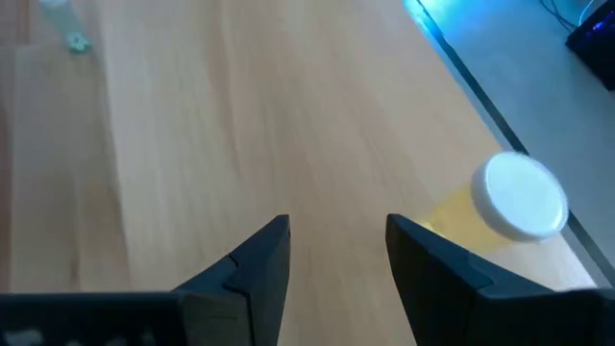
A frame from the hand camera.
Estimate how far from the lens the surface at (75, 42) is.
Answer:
32.4 centimeters.
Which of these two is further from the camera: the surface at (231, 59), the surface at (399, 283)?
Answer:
The surface at (231, 59).
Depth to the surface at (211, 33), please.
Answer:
17.7 centimeters.
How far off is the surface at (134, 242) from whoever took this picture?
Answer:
12.0 centimeters.
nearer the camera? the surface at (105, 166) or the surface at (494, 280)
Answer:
The surface at (494, 280).
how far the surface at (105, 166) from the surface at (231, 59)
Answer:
18.7 centimeters.
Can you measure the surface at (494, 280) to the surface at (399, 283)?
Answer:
3.6 centimeters.
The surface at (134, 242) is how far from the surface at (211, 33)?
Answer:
12.2 centimeters.
